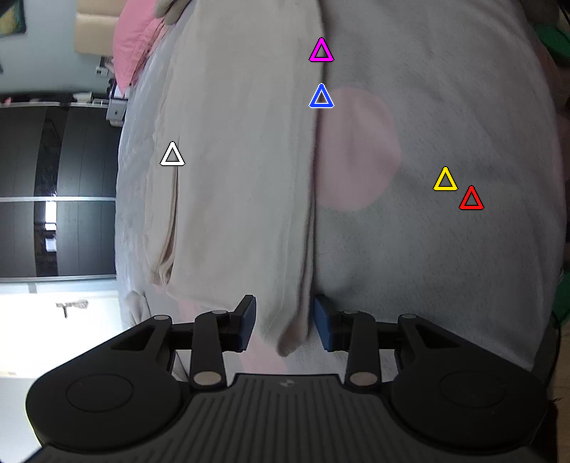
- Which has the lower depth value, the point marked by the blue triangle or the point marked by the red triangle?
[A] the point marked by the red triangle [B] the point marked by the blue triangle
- [A] the point marked by the red triangle
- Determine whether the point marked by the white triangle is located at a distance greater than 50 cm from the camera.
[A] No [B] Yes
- [A] No
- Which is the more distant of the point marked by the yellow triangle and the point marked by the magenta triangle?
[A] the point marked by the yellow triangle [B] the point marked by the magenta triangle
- [B] the point marked by the magenta triangle
